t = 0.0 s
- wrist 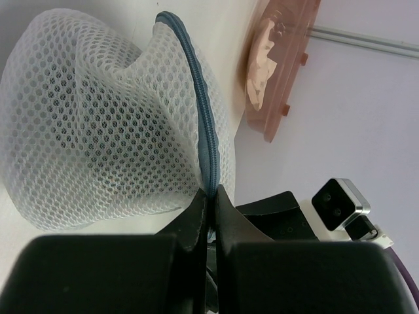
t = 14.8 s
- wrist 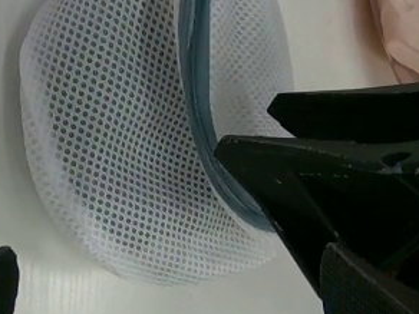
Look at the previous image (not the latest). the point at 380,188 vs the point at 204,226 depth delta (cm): 66.2
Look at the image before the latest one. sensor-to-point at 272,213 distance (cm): 24.9
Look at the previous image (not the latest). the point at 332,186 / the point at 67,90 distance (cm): 24.0
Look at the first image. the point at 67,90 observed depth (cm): 12.5
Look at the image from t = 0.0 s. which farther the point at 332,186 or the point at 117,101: point at 332,186
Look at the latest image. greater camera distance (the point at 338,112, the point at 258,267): point at 258,267
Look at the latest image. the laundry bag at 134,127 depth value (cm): 27.1
